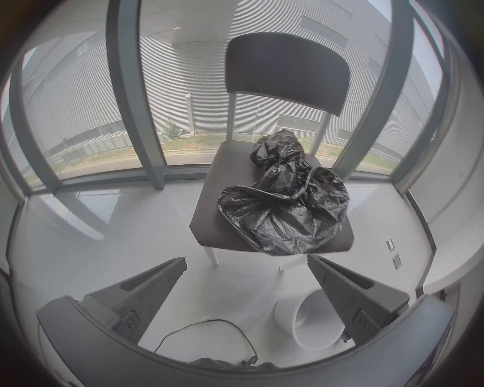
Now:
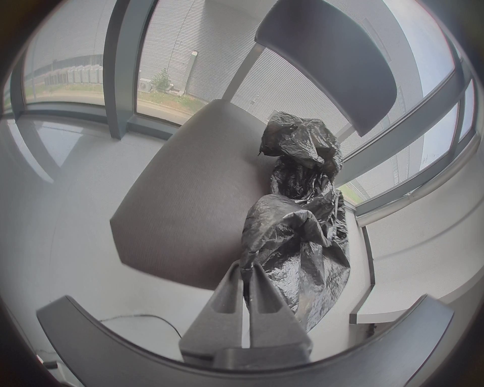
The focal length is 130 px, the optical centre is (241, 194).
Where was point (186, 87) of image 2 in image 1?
[194, 127]
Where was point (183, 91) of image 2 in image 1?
[193, 131]
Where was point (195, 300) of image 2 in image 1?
[251, 294]
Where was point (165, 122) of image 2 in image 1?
[190, 162]
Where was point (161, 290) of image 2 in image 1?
[221, 290]
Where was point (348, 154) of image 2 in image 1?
[353, 126]
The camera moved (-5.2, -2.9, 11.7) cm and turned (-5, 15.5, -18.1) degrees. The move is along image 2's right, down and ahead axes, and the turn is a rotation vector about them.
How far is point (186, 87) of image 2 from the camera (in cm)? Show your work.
Match in image 1: (194, 127)
Lens distortion: too large to triangulate
Depth: about 55.8 cm
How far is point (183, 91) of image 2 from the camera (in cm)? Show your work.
Match in image 1: (193, 131)
Lens distortion: too large to triangulate
Depth: about 56.7 cm
